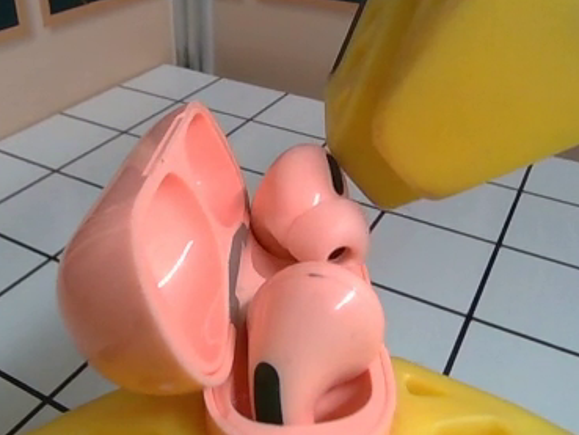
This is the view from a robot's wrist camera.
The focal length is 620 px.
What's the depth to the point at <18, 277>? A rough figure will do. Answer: About 46 centimeters
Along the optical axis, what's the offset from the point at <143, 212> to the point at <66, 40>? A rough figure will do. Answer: About 62 centimeters
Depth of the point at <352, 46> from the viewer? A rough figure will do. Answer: About 12 centimeters
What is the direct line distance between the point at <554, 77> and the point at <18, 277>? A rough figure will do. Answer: About 46 centimeters
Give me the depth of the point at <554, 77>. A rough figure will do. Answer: About 8 centimeters
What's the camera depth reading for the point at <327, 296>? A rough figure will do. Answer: About 7 centimeters
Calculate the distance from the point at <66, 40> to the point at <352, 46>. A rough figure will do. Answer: About 64 centimeters
